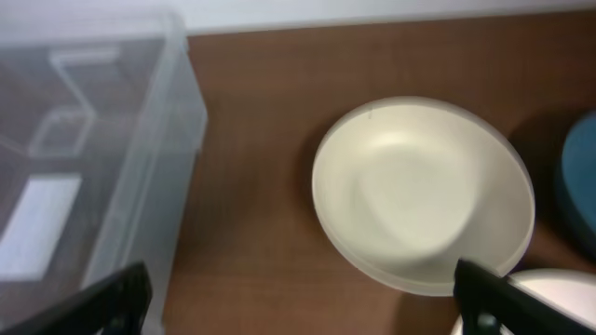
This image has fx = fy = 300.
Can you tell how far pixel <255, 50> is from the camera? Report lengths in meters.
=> 0.477 m from the camera.
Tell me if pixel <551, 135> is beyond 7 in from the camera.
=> Yes.
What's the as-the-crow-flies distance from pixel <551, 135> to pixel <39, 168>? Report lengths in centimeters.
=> Straight line: 63.9 cm.
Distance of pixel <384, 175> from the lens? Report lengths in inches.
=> Estimated at 13.6 in.
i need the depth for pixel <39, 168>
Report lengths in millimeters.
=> Roughly 389 mm.
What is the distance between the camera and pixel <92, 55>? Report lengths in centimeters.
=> Depth: 35.7 cm.
